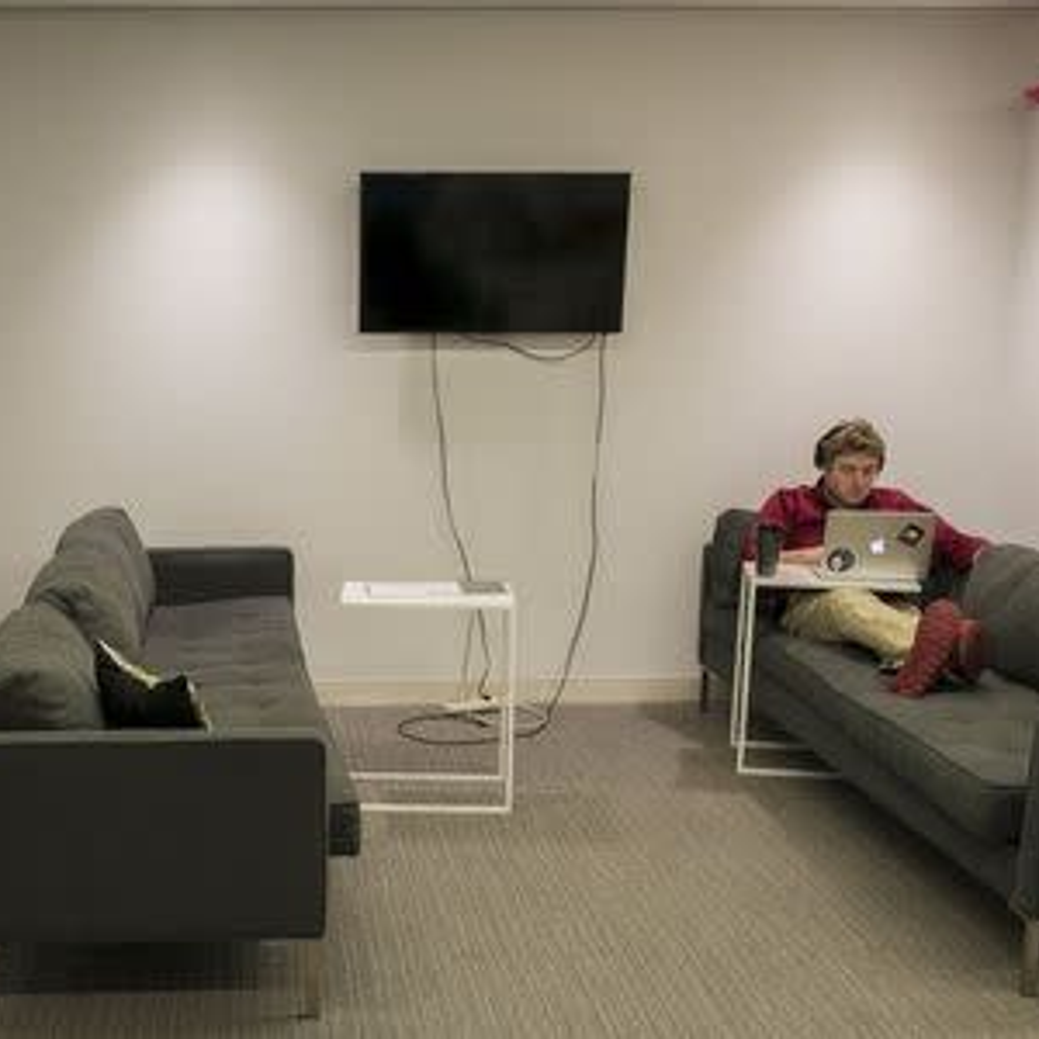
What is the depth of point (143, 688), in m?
3.238
